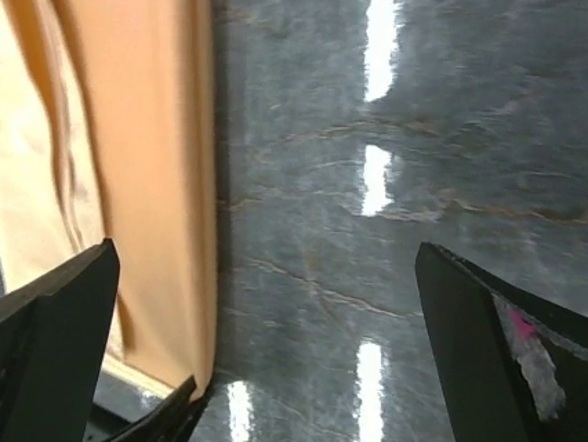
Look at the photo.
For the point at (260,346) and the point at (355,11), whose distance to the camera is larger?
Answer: point at (260,346)
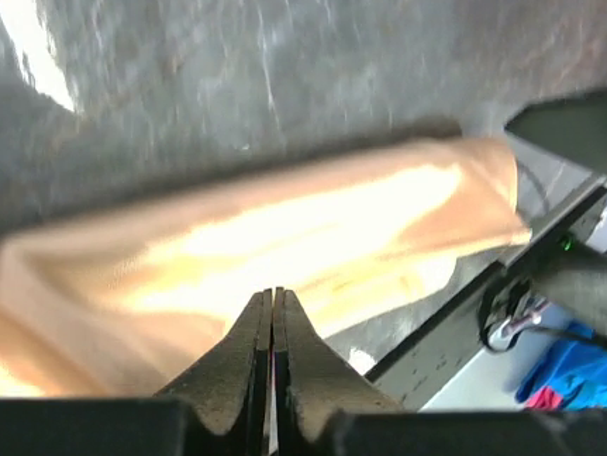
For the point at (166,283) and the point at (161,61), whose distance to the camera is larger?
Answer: point at (166,283)
